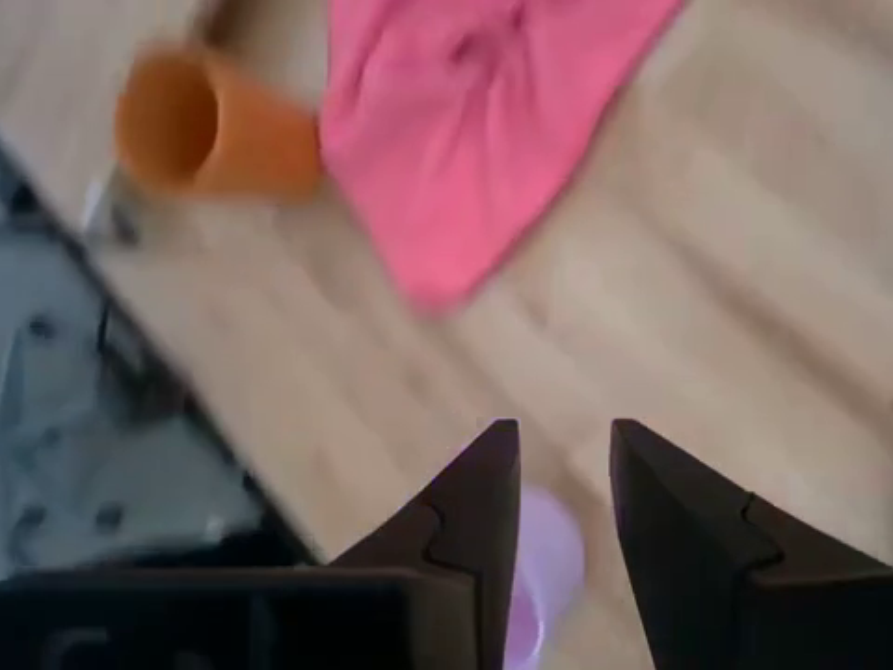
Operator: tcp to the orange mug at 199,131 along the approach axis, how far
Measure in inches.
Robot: about 12.5 inches
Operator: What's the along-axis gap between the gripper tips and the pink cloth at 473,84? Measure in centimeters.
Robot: about 28.7 centimeters
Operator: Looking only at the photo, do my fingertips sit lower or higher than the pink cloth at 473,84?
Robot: lower
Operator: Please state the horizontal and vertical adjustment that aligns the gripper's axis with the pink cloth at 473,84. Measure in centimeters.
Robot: left by 3.6 centimeters, then up by 7.3 centimeters
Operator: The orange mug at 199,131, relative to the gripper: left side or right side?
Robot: left
